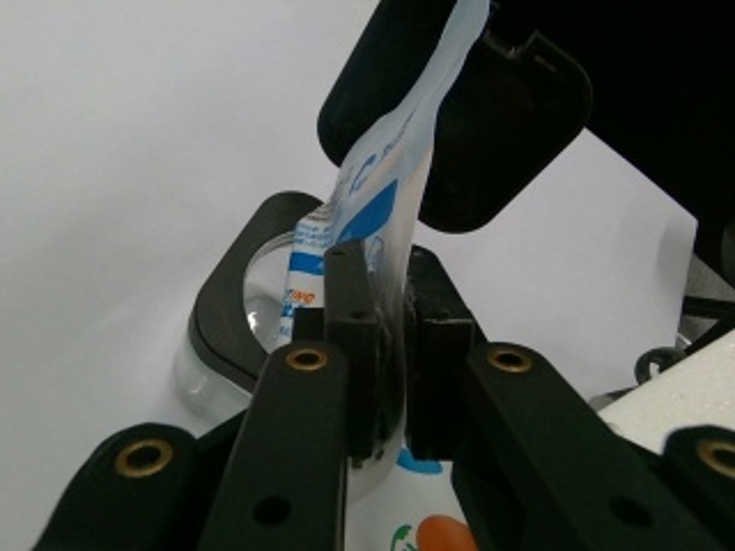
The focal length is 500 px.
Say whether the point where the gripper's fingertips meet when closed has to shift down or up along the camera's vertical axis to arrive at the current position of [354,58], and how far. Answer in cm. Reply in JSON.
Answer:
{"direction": "up", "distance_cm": 7.3}

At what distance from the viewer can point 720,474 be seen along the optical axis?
2.34 inches

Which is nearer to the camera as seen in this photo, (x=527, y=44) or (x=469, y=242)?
(x=527, y=44)

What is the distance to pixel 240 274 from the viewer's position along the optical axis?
161 millimetres

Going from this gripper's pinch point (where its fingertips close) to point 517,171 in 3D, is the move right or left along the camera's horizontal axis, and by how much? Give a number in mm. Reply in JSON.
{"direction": "right", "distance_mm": 48}

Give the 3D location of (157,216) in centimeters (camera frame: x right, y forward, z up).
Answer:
(-10.7, 24.6, 3.0)

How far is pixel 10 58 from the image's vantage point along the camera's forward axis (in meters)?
0.249

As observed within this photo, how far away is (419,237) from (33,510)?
0.785 feet

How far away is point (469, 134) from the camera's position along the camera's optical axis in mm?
165

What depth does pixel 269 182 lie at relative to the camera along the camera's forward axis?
28.6cm

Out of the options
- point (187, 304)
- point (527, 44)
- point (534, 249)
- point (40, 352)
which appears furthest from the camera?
point (534, 249)

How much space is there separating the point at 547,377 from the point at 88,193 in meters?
0.238

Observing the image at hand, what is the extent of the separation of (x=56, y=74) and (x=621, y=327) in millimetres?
388

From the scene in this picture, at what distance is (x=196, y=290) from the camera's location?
0.781 ft

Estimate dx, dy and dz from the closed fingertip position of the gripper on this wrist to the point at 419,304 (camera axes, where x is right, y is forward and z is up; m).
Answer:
(0.008, -0.025, -0.003)

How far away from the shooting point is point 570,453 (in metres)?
0.058

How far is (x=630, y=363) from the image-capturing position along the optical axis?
0.348 m

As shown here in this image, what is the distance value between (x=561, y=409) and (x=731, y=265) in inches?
14.26

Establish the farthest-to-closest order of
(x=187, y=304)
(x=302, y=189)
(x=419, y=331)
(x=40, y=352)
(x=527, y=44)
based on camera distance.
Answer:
(x=302, y=189), (x=187, y=304), (x=40, y=352), (x=527, y=44), (x=419, y=331)

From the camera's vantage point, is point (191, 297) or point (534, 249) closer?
point (191, 297)

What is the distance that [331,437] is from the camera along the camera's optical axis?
0.059 meters

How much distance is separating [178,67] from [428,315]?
280 millimetres

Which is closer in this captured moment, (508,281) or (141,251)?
(141,251)

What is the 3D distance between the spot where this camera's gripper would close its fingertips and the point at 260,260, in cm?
7.2

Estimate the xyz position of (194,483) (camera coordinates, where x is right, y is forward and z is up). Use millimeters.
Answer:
(-20, 57, -24)

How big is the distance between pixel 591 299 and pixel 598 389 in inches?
2.60

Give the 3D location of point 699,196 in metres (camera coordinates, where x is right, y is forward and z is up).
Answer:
(0.359, 0.570, 0.086)
